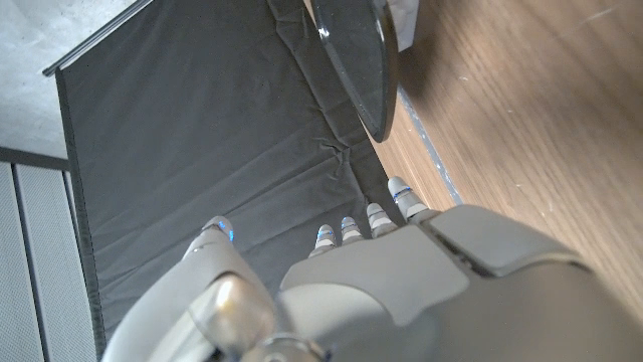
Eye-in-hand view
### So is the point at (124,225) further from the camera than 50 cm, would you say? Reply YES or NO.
YES

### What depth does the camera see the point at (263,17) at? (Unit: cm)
It's roughly 66.3 cm from the lens.

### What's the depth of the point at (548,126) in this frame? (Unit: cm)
The camera is 12.5 cm from the point at (548,126).

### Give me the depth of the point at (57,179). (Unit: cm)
That's 127.9 cm.

